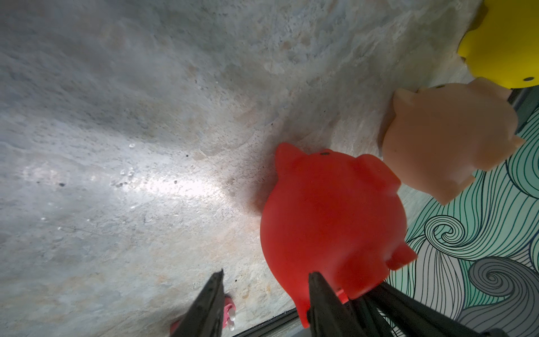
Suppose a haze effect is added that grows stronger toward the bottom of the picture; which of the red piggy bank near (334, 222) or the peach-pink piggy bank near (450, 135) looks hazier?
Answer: The red piggy bank.
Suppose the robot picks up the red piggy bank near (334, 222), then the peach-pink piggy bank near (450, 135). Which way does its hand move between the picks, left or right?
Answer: Right.
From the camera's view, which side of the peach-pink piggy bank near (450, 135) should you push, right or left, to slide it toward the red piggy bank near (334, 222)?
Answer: Right.
